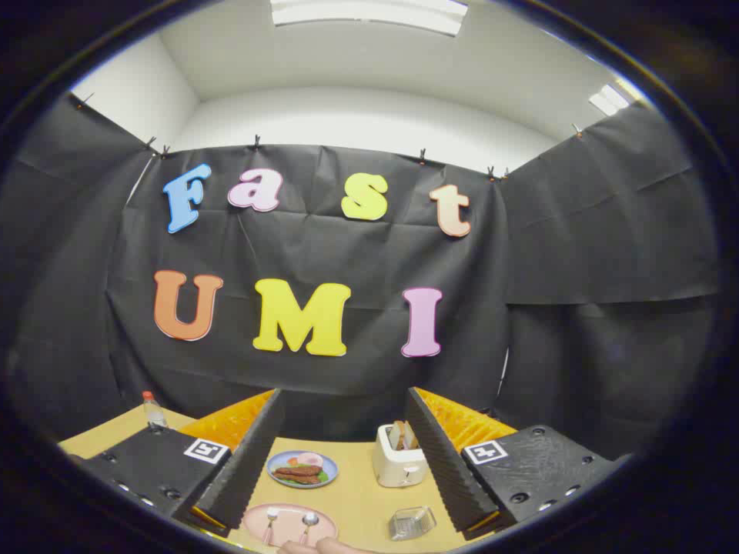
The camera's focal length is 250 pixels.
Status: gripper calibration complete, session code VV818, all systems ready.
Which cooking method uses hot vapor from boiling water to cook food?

Steaming

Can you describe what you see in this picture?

Two gripper jaws reach over a light tabletop with a white toaster, a plate of food, a pink plate with utensils, a clear container and a bottle, in front of a black backdrop with letters spelling "Fast UMI".

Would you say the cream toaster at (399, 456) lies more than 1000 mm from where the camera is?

no

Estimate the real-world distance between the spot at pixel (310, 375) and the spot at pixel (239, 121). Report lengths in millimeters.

about 1545 mm

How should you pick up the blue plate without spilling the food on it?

Grip it gently by the rim and keep it level as you lift.

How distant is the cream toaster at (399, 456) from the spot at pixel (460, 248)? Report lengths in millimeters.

about 906 mm

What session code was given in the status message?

The session code is VV818.

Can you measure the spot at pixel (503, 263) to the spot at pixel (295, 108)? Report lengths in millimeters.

about 1476 mm

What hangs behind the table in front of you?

Black cloth with colorful letters

